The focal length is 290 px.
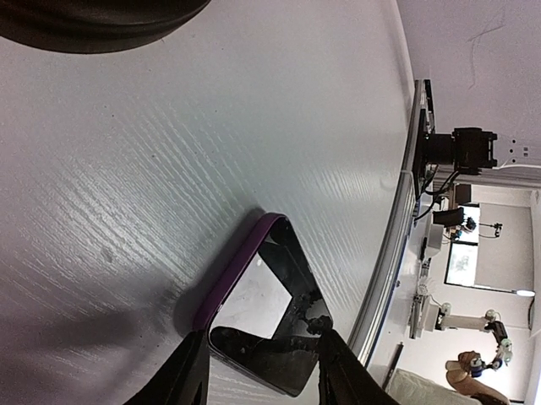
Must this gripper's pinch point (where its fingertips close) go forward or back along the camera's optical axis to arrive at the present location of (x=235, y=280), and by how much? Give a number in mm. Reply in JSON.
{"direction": "forward", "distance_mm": 20}

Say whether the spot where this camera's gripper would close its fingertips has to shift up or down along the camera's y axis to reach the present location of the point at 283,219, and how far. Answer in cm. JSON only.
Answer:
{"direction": "up", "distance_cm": 4.2}

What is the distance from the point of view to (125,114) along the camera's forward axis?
8.2 cm

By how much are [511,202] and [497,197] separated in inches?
15.72

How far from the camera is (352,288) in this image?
0.266m

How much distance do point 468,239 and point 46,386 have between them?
21.914 feet

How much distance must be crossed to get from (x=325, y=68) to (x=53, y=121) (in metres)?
0.173

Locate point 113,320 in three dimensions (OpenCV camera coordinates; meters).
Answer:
(-0.050, 0.041, 0.082)

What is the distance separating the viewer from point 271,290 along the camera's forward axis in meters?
0.137

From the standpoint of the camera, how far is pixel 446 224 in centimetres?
158.3

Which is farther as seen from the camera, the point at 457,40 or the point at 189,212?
the point at 457,40

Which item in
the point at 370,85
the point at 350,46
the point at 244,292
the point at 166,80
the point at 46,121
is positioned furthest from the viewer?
the point at 370,85

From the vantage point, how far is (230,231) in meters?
0.124

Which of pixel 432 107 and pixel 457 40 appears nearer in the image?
pixel 457 40

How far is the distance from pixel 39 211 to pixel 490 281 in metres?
6.278

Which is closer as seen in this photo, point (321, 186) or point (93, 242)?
point (93, 242)

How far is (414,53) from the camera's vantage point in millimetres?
518

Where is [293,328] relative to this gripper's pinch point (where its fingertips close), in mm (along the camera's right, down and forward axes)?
(19, 26, 67)

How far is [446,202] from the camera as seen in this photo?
2.766m

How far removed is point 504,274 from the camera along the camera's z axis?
407.0 centimetres

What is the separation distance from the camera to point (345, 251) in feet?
0.777

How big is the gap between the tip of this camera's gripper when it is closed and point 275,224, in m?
0.056

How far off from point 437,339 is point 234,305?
4.759m

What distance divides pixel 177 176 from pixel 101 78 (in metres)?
0.044

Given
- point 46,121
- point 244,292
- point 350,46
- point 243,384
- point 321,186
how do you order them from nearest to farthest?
point 46,121 < point 244,292 < point 243,384 < point 321,186 < point 350,46

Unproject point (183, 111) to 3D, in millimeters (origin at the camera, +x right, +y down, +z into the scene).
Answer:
(-29, -31, 100)

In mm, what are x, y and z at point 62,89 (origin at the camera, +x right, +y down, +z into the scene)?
(-57, -31, 64)
